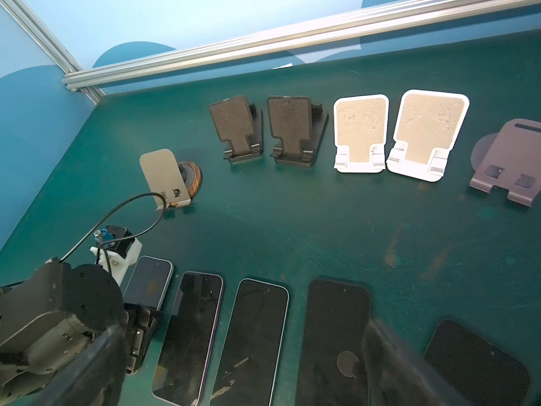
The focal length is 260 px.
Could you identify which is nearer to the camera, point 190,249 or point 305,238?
point 305,238

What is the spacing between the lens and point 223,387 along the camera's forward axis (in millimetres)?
317

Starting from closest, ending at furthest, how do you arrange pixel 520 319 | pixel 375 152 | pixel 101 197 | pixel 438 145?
pixel 520 319
pixel 438 145
pixel 375 152
pixel 101 197

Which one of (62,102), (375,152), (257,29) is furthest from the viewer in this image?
(62,102)

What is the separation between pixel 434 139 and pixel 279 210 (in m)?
0.22

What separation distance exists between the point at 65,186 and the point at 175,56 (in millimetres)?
405

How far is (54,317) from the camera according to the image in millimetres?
173

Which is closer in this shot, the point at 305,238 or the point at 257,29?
the point at 305,238

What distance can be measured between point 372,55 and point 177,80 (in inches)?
18.61

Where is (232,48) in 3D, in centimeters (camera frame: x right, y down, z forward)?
(-8.3, -30.2, 54.1)

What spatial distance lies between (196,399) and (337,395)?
0.543 ft

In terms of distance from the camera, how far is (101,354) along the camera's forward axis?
0.249 feet

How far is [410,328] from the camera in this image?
312 mm

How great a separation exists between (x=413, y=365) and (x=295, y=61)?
1.985 ft

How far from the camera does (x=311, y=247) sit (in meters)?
0.38

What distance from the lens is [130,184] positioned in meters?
0.54

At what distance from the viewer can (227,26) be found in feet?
1.68

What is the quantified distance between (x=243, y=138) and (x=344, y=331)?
31.5cm

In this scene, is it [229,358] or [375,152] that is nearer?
[229,358]

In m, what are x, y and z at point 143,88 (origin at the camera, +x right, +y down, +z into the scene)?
(-0.374, -0.315, 0.724)

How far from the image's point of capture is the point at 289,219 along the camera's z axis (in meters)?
0.41

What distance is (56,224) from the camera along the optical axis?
21.10 inches

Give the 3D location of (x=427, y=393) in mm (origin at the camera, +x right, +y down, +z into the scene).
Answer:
(37, 43, 70)
